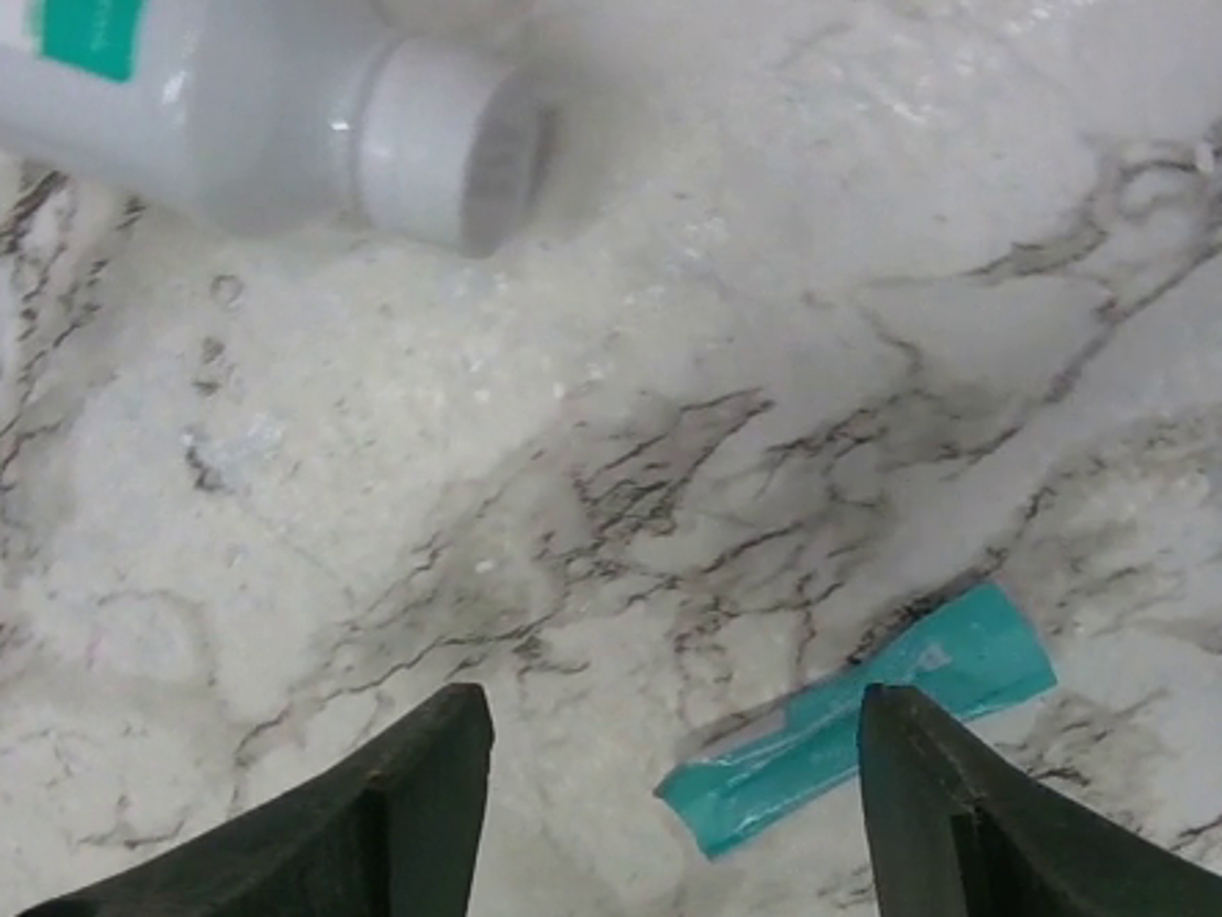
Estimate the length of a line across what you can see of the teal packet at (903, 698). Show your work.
True size ≈ 7.4 cm
Opposite edges: (686, 823), (1030, 626)
Size in the image = √((1030 − 686)² + (823 − 626)²) = 396 px
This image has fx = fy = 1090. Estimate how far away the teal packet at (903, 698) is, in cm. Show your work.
Distance = focal length × true size ÷ size in the image = 1090 × 7.4 ÷ 396 = 20.4 cm
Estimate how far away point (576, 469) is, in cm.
19.7
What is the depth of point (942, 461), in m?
0.187
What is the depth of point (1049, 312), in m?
0.178
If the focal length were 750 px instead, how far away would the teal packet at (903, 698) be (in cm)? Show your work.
Distance = focal length × true size ÷ size in the image = 750 × 7.4 ÷ 396 = 14.0 cm
